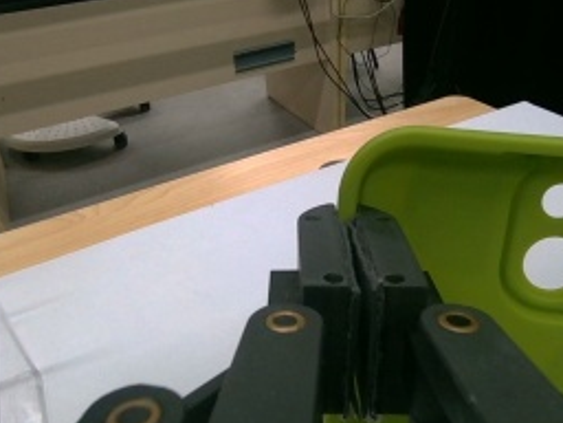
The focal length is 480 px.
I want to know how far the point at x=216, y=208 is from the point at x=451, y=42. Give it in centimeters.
Approx. 124.4 centimeters

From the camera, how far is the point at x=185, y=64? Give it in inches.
Approx. 57.4 inches

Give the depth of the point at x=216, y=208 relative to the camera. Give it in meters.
Approx. 0.424 meters

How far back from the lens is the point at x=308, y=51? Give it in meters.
Approx. 1.623 meters

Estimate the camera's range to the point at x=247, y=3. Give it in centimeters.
Approx. 143.4 centimeters

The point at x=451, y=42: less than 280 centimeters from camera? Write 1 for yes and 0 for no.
1

